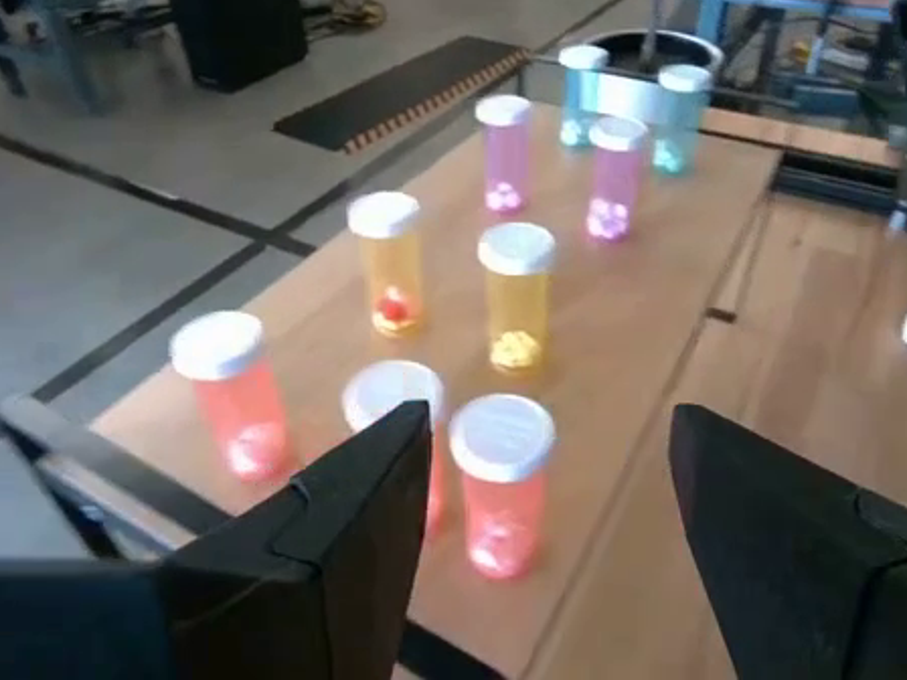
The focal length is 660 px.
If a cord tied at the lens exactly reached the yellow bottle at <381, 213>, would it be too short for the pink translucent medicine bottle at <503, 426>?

No

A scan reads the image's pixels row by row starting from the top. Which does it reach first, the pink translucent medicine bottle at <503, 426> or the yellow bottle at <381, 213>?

The yellow bottle

